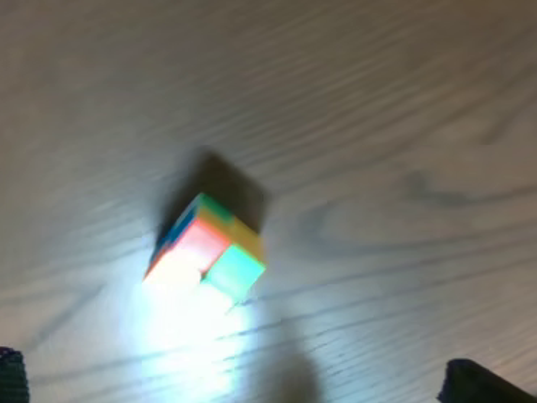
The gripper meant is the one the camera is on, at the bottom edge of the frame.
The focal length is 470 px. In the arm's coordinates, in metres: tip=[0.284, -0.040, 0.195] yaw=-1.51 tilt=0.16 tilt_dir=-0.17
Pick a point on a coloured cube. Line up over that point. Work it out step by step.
Coloured cube: at (210, 248)
Where the gripper would land: (220, 183)
Error right in the image ≈ -0.006 m
Error up in the image ≈ -0.026 m
Image right, in the arm's axes = (cos(yaw), sin(yaw)) = (cos(-1.51), sin(-1.51)) = (0.061, -0.998)
Image up, in the arm's axes = (-sin(yaw), cos(yaw)) = (0.998, 0.061)
Move = error right × image right + error up × image up = -0.006 × (0.061, -0.998) + (-0.026) × (0.998, 0.061) = (-0.026, 0.004) m
Target = tip + move = (0.284, -0.040) + (-0.026, 0.004) = (0.258, -0.036) m
Distance to move = √((-0.026)² + 0.004²) = 0.026 m
Lined up before moving (within 0.02 m)? 0.026 ≥ 0.02, so no
